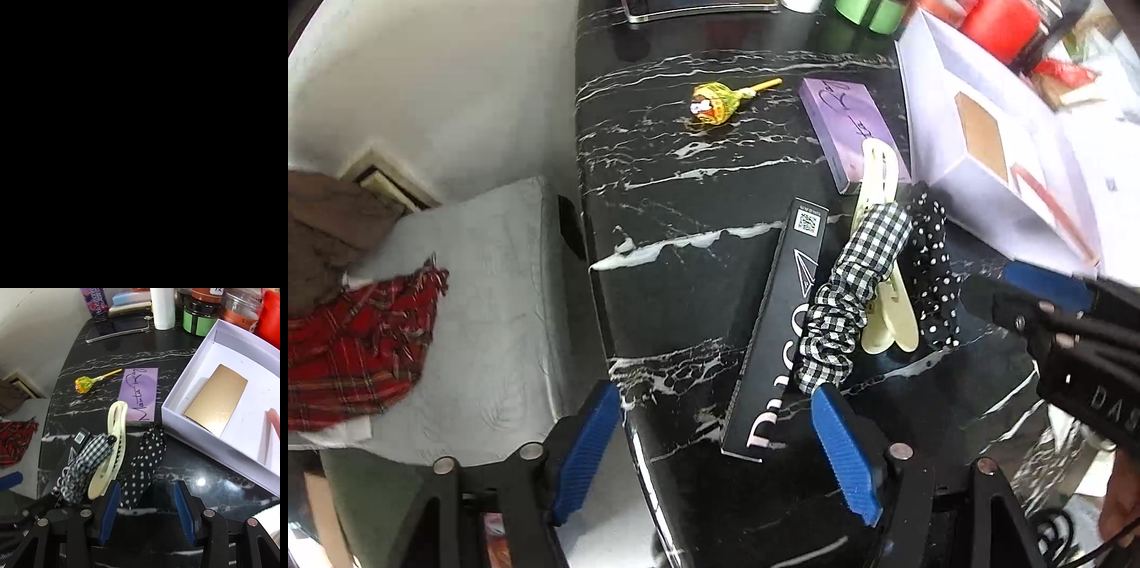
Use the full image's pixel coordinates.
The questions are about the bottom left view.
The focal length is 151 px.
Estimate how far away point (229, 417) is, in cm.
14.0
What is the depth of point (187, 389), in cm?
19.2
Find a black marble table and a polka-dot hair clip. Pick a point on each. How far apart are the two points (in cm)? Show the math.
Black marble table: at (200, 473), depth: about 16.8 cm
Polka-dot hair clip: at (143, 463), depth: about 15.5 cm
Offset in the image plane: about 6.7 cm
Depth offset = 16.8 - 15.5 = 1.3 cm
Total distance = sqrt(offset in the image plane^2 + depth offset^2) = sqrt(6.7^2 + 1.3^2) = 6.8 cm
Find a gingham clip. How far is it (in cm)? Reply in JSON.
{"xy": [87, 463], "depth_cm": 14.7}
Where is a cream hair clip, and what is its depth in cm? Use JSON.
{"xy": [111, 453], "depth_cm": 16.0}
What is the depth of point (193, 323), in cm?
20.8
